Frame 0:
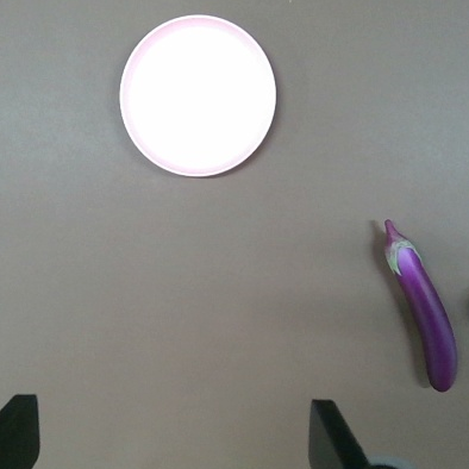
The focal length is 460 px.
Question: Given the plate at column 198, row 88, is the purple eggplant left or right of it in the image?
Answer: right

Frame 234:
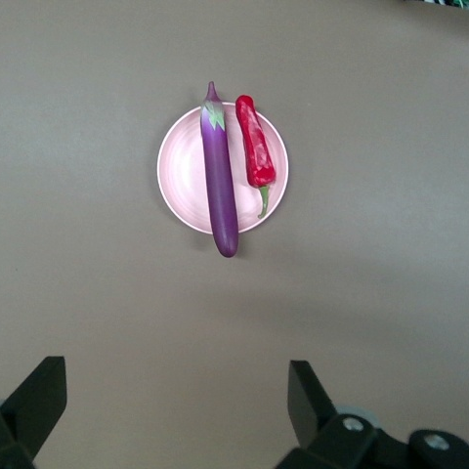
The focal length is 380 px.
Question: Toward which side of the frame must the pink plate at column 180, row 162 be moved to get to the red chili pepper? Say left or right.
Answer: right

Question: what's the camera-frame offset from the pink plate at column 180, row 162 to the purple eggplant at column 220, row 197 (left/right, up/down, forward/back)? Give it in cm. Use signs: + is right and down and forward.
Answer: [6.1, 6.2, -4.8]

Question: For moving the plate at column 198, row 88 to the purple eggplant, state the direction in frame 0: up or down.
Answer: down

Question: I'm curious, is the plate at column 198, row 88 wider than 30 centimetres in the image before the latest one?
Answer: Nope

